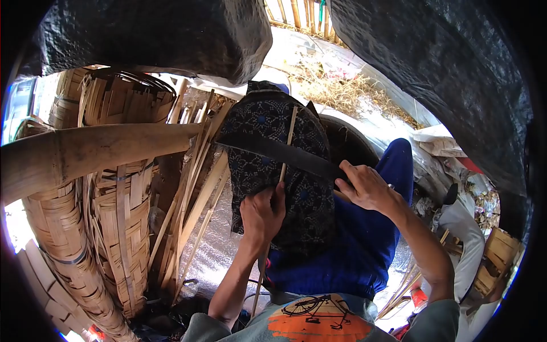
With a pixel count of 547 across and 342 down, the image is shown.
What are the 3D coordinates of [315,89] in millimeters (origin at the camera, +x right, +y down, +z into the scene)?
(253, -417, 904)

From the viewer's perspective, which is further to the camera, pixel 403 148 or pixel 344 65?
pixel 344 65

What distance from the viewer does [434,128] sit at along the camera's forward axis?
0.650 meters

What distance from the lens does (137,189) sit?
0.403 meters

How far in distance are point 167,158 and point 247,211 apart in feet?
1.457

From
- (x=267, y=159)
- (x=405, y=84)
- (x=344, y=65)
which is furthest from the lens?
(x=344, y=65)

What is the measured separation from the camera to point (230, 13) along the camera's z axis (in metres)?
0.326

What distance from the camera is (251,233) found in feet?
0.950

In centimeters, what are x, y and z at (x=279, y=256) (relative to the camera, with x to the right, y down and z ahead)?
(2.0, 20.6, 34.9)

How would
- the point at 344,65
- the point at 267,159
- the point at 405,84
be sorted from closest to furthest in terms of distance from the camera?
the point at 267,159 → the point at 405,84 → the point at 344,65

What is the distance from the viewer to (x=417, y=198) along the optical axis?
2.928 feet

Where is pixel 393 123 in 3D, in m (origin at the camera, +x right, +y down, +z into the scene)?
(0.783, -0.254, 0.883)

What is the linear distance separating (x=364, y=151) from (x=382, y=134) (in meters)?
0.398

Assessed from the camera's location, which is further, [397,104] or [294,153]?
[397,104]

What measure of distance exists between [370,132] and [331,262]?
30.82 inches

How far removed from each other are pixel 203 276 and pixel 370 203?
0.674 meters

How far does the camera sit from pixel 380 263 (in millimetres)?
297

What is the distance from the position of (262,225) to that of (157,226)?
0.588 metres

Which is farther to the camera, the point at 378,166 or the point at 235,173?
the point at 378,166

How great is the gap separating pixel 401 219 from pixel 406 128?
94.5 centimetres

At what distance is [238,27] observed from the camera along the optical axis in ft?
1.317

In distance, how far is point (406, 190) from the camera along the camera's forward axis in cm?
36.6

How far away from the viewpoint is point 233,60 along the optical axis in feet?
1.707
